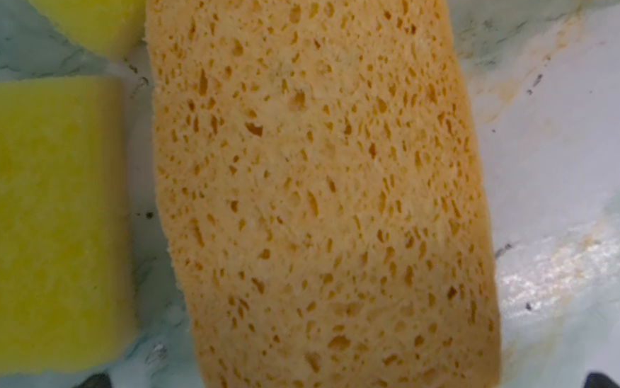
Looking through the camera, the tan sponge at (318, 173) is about 10.3 cm away.
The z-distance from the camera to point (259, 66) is 10.1 cm.
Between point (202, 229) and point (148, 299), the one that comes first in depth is point (202, 229).
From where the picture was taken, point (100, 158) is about 12.6 cm away.
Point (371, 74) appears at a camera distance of 9.9 cm.
